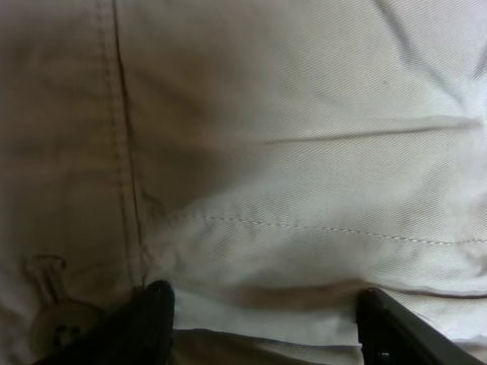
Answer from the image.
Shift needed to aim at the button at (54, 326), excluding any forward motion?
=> left 59 millimeters and down 4 millimeters
